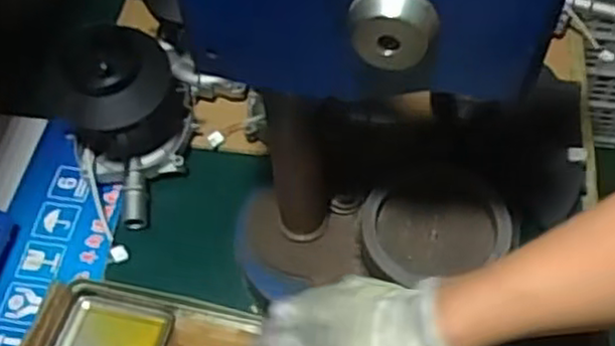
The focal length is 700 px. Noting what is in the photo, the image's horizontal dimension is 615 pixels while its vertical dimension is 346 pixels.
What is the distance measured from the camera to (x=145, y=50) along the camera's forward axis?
649 millimetres

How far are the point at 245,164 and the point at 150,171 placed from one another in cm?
9.4

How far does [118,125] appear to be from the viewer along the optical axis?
616 mm

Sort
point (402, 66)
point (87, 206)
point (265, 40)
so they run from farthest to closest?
point (87, 206)
point (265, 40)
point (402, 66)

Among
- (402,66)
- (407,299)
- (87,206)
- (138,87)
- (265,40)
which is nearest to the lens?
(402,66)

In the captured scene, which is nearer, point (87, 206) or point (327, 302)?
point (327, 302)

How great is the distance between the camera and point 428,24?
352 millimetres

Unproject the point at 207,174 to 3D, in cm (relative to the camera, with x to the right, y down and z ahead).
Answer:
(-10.2, 0.2, 73.3)

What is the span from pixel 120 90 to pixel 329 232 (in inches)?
8.62

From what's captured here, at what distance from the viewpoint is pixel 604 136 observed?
1.527 meters

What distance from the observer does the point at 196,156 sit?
740 mm

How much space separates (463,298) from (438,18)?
16.9 cm

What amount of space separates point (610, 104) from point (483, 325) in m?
1.201

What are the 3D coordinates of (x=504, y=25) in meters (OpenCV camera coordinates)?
(0.100, -0.074, 0.356)

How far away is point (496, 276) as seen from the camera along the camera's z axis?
41.4 centimetres

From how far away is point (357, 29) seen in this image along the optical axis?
35.8 cm

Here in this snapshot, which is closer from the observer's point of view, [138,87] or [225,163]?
[138,87]

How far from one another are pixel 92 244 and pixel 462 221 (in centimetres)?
34.9

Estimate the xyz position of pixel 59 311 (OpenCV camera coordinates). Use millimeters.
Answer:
(-216, 122, 623)

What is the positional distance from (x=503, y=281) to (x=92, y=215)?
434 millimetres

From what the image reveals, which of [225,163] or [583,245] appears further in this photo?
[225,163]

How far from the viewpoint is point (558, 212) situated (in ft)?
2.161

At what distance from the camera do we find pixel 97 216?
2.276 feet
